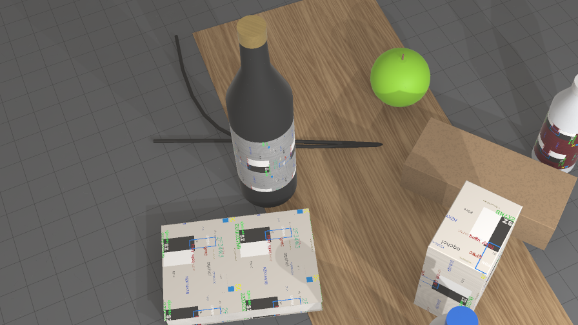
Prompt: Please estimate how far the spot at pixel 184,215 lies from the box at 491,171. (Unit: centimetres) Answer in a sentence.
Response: My estimate is 39.5 cm.

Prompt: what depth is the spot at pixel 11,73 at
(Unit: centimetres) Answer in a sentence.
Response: I'd estimate 115.3 cm.

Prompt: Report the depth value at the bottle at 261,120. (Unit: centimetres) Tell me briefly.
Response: Somewhere near 85.4 cm.

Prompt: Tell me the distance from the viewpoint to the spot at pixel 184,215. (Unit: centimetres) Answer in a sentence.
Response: That's 101.2 cm.

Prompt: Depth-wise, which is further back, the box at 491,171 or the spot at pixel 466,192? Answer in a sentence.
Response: The box at 491,171 is more distant.

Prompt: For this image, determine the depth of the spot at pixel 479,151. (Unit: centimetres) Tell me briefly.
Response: Close to 98.2 cm.

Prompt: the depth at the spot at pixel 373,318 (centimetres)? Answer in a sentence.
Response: The spot at pixel 373,318 sits about 92.5 cm away.

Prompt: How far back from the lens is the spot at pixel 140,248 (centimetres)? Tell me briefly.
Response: Approximately 98.8 cm.

